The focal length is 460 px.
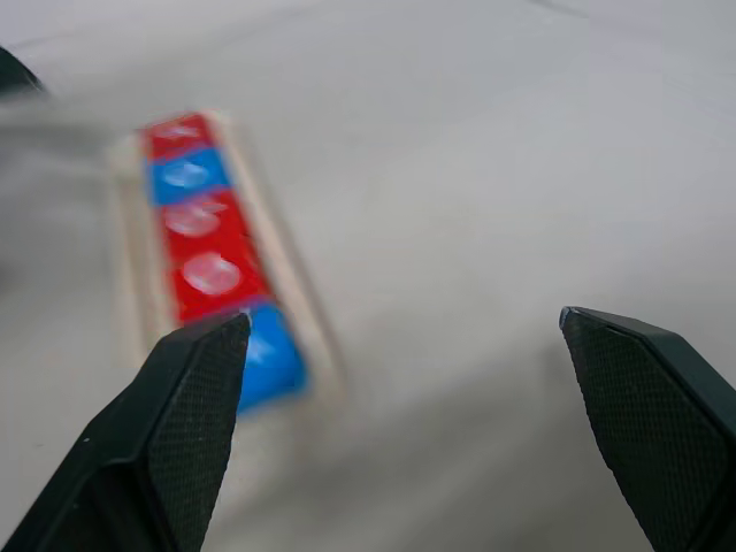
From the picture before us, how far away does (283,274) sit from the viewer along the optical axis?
0.517 feet

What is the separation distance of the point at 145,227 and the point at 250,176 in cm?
4.7

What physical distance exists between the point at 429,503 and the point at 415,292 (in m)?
0.06

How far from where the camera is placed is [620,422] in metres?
0.08

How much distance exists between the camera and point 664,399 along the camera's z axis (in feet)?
0.22

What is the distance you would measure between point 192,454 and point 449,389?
7.5 cm

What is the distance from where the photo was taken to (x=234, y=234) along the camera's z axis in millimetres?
161

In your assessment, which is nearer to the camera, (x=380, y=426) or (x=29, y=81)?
(x=380, y=426)

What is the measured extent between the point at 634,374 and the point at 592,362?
0.048ft

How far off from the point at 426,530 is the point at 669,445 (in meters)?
0.06

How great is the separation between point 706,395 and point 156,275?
158mm

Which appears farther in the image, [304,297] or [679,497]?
[304,297]

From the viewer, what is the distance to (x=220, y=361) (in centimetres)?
8.1

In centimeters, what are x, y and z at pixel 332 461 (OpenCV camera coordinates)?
(-0.8, 4.8, 11.5)

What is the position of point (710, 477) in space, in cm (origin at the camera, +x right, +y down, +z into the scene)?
(4.5, 2.6, 5.9)

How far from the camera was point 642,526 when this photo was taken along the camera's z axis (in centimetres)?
7.3

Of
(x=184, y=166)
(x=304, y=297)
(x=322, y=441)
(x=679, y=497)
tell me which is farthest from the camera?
(x=184, y=166)

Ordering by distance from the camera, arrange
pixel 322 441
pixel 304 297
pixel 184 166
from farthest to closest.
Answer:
1. pixel 184 166
2. pixel 304 297
3. pixel 322 441

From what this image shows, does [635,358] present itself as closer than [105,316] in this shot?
Yes

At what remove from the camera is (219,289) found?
0.15 metres

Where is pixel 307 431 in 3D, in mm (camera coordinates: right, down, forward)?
(-15, 42, 121)

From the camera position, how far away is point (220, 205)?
17.2cm

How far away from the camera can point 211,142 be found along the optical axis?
19.8 centimetres
